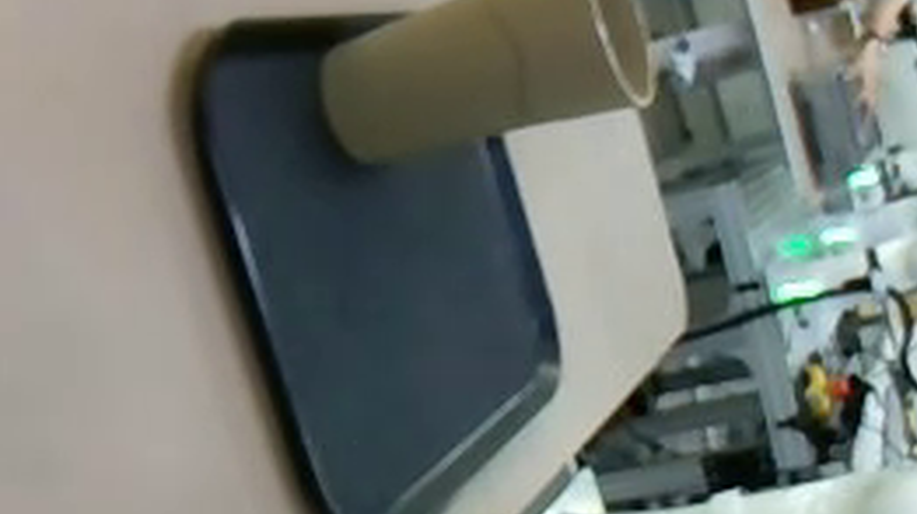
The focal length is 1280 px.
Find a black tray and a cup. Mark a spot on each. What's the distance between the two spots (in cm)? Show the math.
Black tray: at (390, 281), depth ≈ 68.5 cm
Cup: at (544, 43), depth ≈ 59.3 cm
Offset in the image plane ≈ 13.5 cm
Depth offset = 68.5 − 59.3 = 9.2 cm
Total distance = √(offset in the image plane² + depth offset²) = √(13.5² + 9.2²) = 16.3 cm
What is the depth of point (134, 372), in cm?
47.9
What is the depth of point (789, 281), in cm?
272.9
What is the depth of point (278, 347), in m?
0.550
